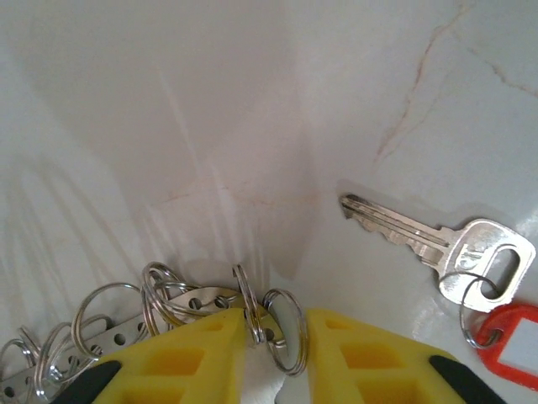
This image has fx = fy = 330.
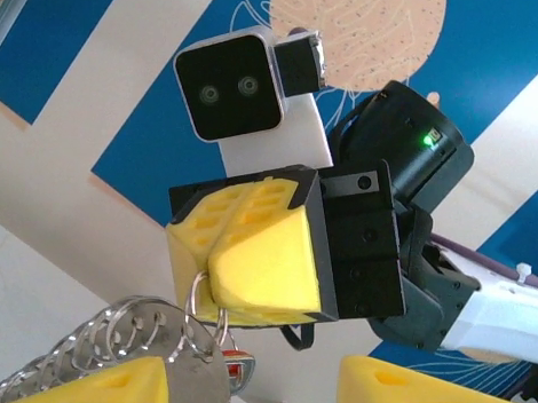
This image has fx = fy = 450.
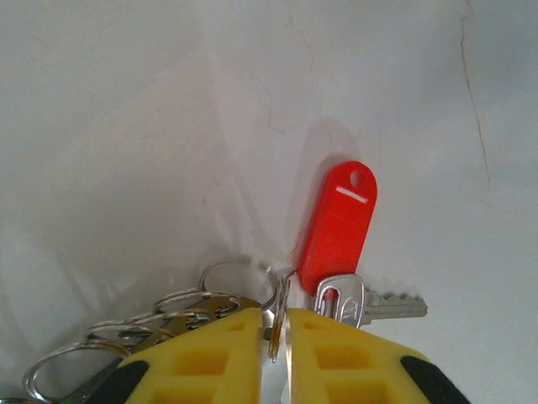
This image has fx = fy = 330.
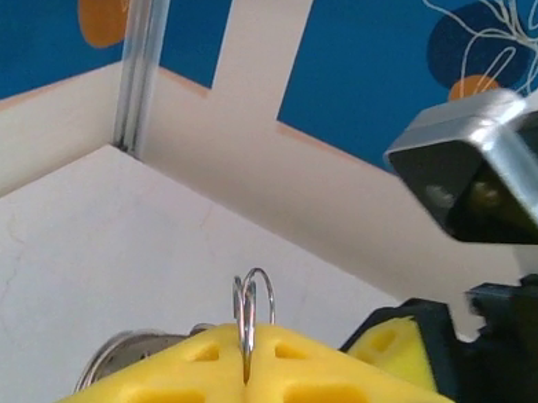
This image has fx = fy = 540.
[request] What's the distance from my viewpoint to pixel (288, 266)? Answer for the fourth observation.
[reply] approximately 71.4 cm
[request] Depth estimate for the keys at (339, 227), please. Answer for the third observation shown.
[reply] approximately 11.1 cm
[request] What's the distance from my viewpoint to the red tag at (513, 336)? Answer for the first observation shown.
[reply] approximately 8.9 cm
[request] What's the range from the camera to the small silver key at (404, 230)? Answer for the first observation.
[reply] approximately 9.3 cm
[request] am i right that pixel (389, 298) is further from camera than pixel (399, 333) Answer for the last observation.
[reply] yep
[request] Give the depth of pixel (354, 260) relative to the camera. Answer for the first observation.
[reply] approximately 9.7 cm
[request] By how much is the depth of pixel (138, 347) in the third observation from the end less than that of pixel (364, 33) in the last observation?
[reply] 54.3 cm
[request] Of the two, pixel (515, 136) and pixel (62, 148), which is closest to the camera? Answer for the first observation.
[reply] pixel (515, 136)
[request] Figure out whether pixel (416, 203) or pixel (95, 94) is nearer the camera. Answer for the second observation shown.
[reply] pixel (416, 203)
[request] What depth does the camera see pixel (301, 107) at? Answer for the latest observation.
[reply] approximately 73.8 cm
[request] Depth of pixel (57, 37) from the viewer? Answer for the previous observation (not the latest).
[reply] approximately 8.4 cm
